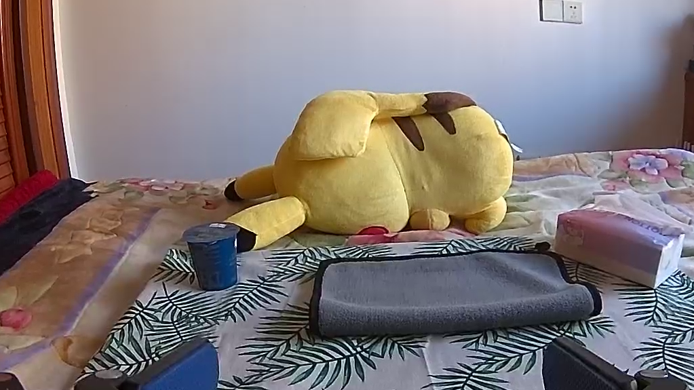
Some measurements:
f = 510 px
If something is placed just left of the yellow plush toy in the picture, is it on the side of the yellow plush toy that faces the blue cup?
yes

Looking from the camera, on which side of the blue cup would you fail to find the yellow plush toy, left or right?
left

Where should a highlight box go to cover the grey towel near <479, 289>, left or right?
right

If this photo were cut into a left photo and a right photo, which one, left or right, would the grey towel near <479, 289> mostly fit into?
right

